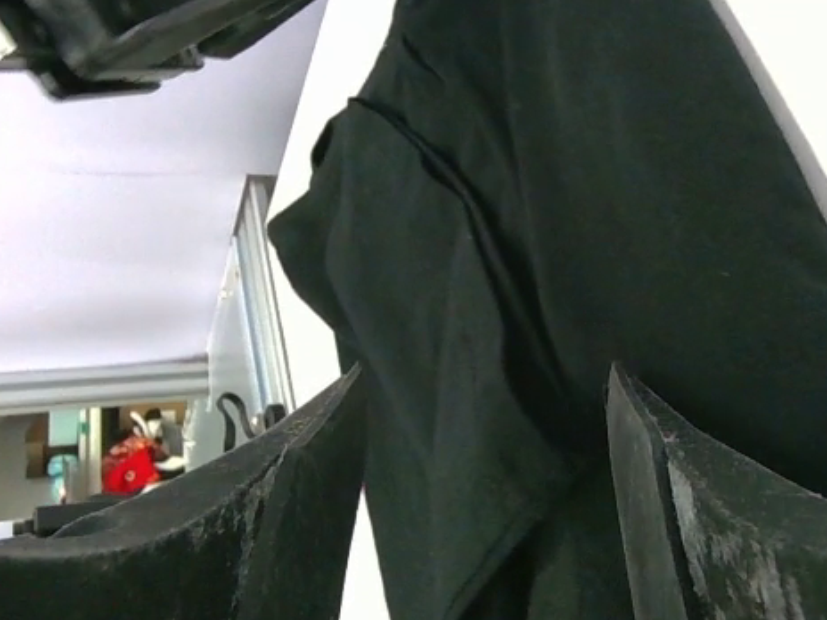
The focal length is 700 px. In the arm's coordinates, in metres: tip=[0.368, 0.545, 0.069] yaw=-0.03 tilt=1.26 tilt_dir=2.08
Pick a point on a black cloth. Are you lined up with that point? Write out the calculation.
Black cloth: at (560, 191)
Where the gripper would land, going straight down: (587, 380)
Gap right in the picture ≈ -0.006 m
Gap up in the picture ≈ 0.046 m
Picture right, in the arm's axes = (cos(yaw), sin(yaw)) = (cos(-0.03), sin(-0.03)) = (1.000, -0.030)
Picture up, in the arm's axes = (-sin(yaw), cos(yaw)) = (0.030, 1.000)
Move = gap right · picture right + gap up · picture up = -0.006 · (1.000, -0.030) + 0.046 · (0.030, 1.000) = (-0.005, 0.046) m
Target = tip + move = (0.368, 0.545) + (-0.005, 0.046) = (0.363, 0.591) m
Distance to move = √((-0.005)² + 0.046²) = 0.046 m
Lined up (within 0.02 m)? 0.046 ≥ 0.02, so no
